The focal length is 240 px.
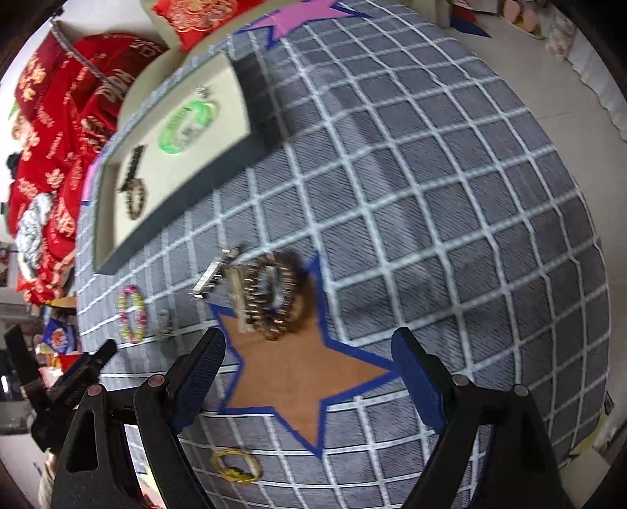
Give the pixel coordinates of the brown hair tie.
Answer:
(279, 296)

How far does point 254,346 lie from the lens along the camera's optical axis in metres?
0.18

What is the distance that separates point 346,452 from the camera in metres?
0.14

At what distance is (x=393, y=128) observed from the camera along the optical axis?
6.26 inches

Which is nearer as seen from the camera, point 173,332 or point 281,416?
point 281,416

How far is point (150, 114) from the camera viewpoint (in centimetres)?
25.5

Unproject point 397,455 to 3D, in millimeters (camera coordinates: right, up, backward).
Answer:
(68, -142, -131)

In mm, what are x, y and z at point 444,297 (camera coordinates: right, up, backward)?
(88, -19, -137)

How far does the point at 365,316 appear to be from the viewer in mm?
153

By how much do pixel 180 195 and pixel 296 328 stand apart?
15.7 centimetres

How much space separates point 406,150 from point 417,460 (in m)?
0.24

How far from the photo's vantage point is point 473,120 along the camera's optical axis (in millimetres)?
136

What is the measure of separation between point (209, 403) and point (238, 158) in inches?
8.79

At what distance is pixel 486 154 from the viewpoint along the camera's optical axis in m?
0.13

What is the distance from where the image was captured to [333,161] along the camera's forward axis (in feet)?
0.57

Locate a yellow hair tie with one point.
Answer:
(234, 465)

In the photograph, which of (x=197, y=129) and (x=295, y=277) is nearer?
(x=295, y=277)

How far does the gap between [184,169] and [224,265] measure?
0.13 metres

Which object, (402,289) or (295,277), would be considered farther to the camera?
(295,277)
